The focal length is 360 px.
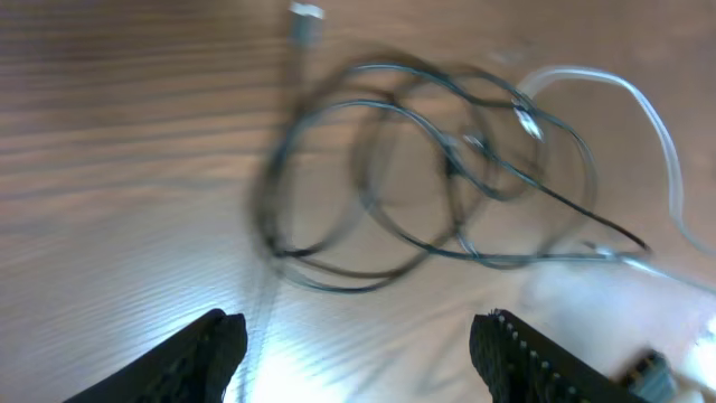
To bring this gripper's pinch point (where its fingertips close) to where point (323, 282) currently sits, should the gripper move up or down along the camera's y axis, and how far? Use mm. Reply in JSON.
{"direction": "down", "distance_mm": 29}

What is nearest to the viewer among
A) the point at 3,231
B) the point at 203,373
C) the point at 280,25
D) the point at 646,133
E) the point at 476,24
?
the point at 203,373

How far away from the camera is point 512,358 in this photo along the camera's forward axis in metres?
0.081

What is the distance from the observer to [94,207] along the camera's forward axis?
213mm

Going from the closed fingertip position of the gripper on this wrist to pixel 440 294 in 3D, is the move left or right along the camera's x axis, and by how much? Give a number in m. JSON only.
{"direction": "right", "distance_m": 0.074}

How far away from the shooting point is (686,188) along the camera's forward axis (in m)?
0.554

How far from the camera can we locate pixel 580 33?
0.425 metres

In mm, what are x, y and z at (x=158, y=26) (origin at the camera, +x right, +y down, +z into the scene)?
(-127, -111, 226)

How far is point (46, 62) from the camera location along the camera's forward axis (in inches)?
7.95

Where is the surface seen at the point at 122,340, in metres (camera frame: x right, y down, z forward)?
(-0.146, 0.085, 0.221)

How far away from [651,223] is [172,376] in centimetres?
62.6

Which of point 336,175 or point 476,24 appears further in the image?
point 476,24

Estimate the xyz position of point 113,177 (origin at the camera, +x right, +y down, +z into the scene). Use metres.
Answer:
(-0.149, -0.015, 0.217)

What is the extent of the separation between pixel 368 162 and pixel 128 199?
0.170 meters

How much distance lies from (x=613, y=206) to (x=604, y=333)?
0.532 ft

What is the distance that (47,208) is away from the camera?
0.666 ft

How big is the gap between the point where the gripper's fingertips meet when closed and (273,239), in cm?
17.9

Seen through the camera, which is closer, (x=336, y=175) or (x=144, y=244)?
(x=144, y=244)

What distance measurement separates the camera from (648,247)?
0.505 metres

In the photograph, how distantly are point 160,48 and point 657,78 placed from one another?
2.029 ft

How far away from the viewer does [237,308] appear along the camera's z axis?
0.252m

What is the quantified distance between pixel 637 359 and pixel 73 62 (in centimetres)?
68.7

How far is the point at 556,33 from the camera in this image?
1.328 ft

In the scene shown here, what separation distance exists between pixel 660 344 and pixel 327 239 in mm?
553

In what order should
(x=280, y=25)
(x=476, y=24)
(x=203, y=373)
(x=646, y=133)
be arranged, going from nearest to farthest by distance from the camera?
(x=203, y=373) → (x=280, y=25) → (x=476, y=24) → (x=646, y=133)

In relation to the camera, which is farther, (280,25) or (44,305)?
(280,25)

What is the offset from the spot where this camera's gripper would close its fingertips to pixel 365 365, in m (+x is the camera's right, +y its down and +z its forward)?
(0.005, 0.101, 0.205)
